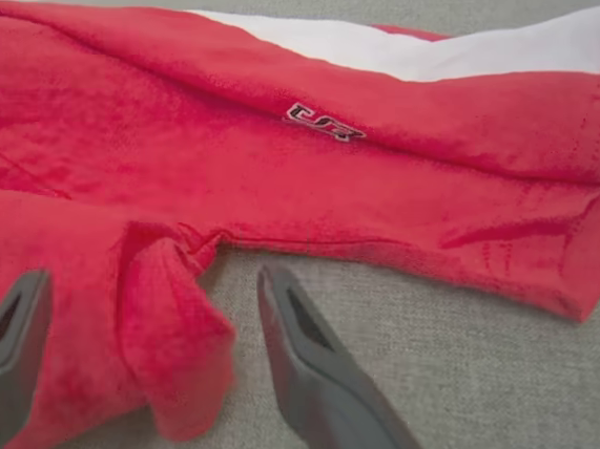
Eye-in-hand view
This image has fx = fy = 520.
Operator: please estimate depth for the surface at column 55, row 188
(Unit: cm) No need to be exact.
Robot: About 19 centimeters
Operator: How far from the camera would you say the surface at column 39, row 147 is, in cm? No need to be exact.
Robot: About 20 centimeters
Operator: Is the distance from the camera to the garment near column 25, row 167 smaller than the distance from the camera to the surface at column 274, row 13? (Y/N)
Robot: Y
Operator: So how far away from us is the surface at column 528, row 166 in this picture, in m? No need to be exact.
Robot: About 0.18 meters
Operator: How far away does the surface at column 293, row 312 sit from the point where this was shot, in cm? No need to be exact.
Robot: About 10 centimeters
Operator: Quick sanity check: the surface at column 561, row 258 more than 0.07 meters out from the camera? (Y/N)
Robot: Y
